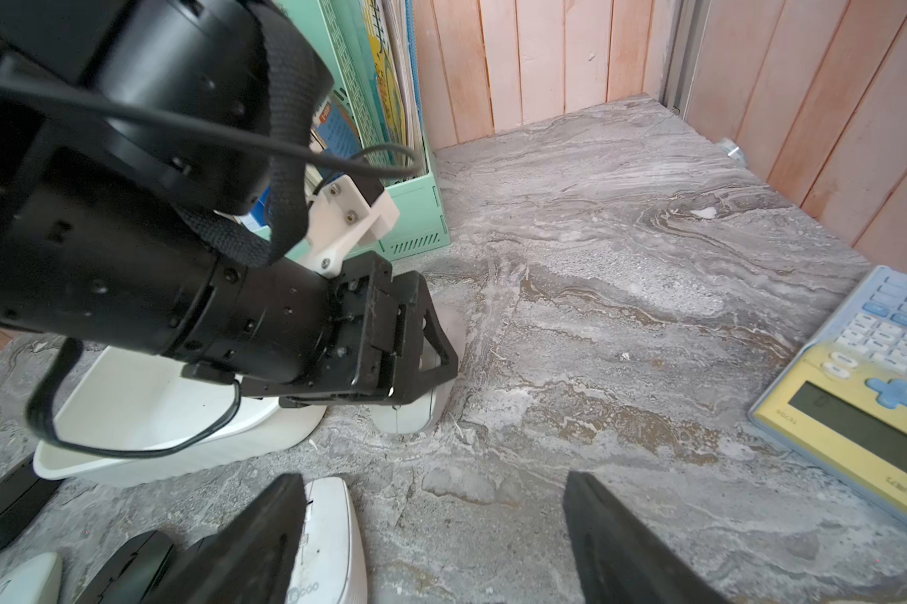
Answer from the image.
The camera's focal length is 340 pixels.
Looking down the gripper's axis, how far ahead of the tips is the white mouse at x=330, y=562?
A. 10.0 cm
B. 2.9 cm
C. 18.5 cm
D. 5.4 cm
D
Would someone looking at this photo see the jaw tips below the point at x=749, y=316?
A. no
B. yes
B
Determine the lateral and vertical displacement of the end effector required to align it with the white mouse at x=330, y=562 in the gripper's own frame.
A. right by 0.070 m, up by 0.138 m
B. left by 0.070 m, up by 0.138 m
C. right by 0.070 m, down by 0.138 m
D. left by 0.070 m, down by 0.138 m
D
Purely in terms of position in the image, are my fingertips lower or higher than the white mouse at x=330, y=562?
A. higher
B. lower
A
